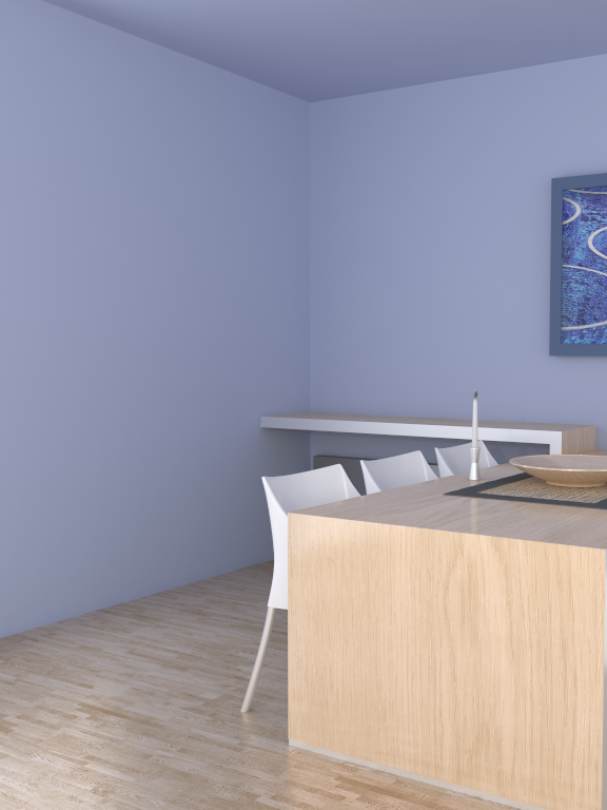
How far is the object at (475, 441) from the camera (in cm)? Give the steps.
Edges: (474, 390), (474, 480)
Real size: about 34.6 cm
Size in the image = 480 - 390 = 90 px
Focal length: about 930 px
Distance = focal length * real size / size in the image = 930 * 34.6 / 90 = 357.5 cm
